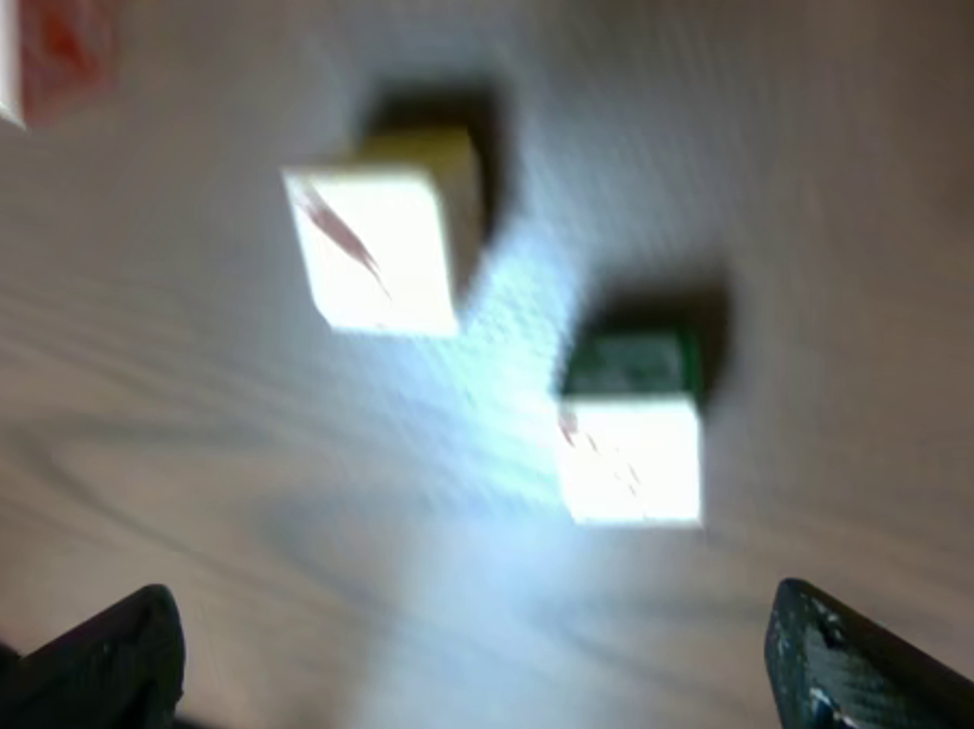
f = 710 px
> State the distance between the gripper fingertips and the whitish block @ (18, 52). In cm, please. Tell me briefly.
Estimated at 13.6 cm.
